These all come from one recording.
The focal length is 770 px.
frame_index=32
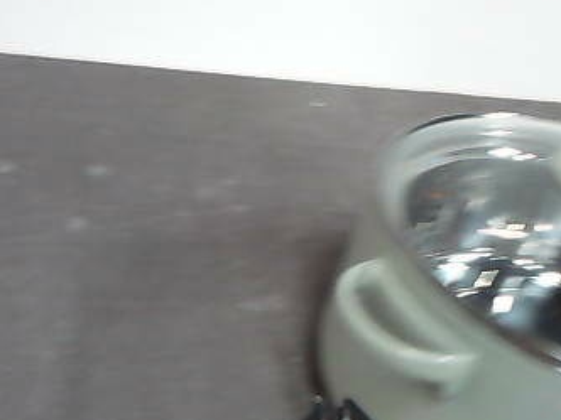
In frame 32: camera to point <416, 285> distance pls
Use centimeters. Roughly 33.2 centimeters.
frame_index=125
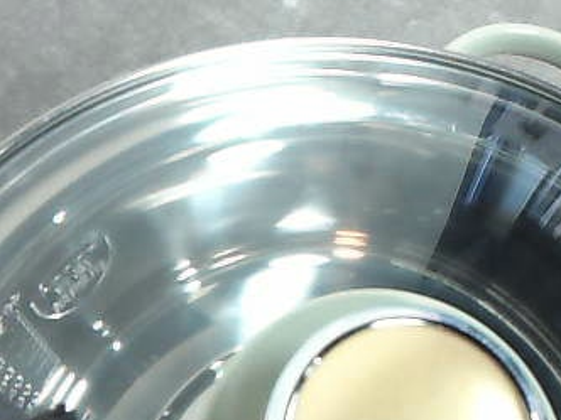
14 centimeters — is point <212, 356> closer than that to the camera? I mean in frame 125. No.
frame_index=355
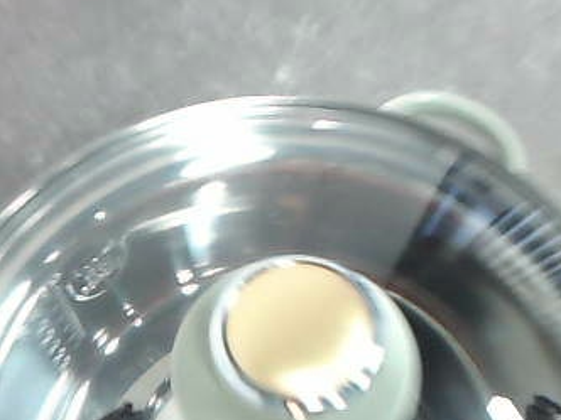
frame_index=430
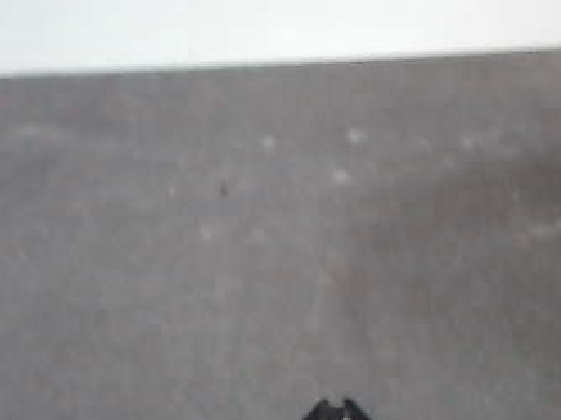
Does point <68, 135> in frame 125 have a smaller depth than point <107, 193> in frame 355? Yes.
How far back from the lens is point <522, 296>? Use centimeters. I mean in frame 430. Roughly 36.8 centimeters.
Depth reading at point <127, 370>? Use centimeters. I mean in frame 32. Roughly 43.5 centimeters.
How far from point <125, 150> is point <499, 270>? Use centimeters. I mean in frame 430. Roughly 29.2 centimeters.
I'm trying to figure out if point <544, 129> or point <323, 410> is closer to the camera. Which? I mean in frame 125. Point <323, 410>.
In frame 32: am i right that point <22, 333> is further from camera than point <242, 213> No.
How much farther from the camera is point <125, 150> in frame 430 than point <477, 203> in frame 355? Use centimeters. 26.3 centimeters.
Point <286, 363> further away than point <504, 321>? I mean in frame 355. No.
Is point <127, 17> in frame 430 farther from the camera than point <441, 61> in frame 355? Yes.
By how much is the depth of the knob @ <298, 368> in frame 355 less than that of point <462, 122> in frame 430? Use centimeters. 37.9 centimeters.
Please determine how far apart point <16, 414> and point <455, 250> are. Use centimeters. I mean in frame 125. Roughly 14.4 centimeters.
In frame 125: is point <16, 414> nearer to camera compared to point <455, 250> Yes.
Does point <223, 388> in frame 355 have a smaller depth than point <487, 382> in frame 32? Yes.
